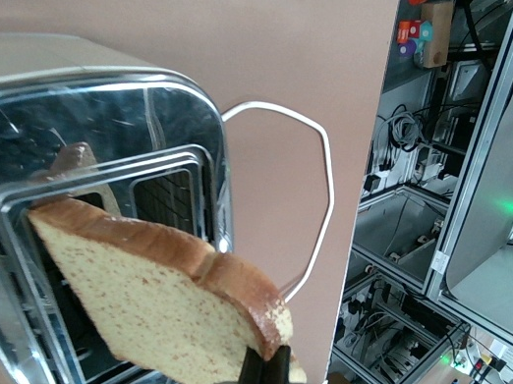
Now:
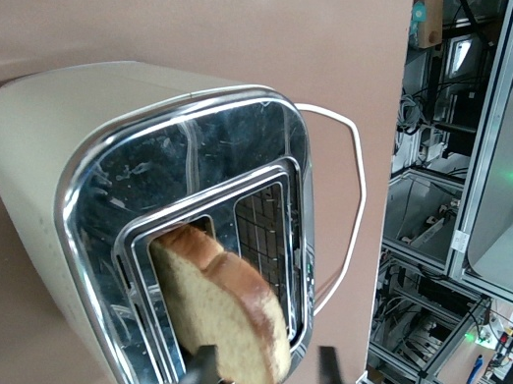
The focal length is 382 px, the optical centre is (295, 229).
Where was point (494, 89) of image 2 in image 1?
[486, 115]
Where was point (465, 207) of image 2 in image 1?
[448, 228]
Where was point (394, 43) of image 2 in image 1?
[374, 55]
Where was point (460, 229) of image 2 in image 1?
[441, 250]
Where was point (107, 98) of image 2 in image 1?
[3, 63]
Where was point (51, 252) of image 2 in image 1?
out of view
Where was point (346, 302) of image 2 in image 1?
[307, 308]
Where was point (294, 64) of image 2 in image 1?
[261, 62]
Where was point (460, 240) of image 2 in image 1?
[440, 260]
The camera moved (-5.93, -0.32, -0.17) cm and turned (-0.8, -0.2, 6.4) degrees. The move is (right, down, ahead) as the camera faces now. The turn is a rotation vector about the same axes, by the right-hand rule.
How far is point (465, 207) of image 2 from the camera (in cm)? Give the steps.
Same point in image 1: (448, 228)
Lens distortion: small
With the camera's turn undone = (448, 228) rotated by (0.8, 0.2, -6.4) degrees = (448, 206)
Disparity in x = 448 - 465 = -17 px
Pixels from centre = 448 - 295 = 153 px
Depth = (focal length × move right - pixels from centre × move ahead) / disparity = (382 × (-5.93) - 153 × (-0.17)) / (-17) = (-2265.26 - (-26.01)) / (-17) = -2239.25 / (-17) = 131.7 cm
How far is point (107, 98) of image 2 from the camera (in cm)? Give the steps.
Same point in image 1: (3, 63)
Lens distortion: small
With the camera's turn undone = (3, 63) rotated by (0.8, 0.2, -6.4) degrees = (-14, 91)
Disparity in x = -14 - 107 = -121 px
Pixels from centre = -14 - 295 = -309 px
Depth = (focal length × move right - pixels from centre × move ahead) / disparity = (382 × (-5.93) - (-309) × (-0.17)) / (-121) = (-2265.26 - 52.53) / (-121) = -2317.79 / (-121) = 19.2 cm
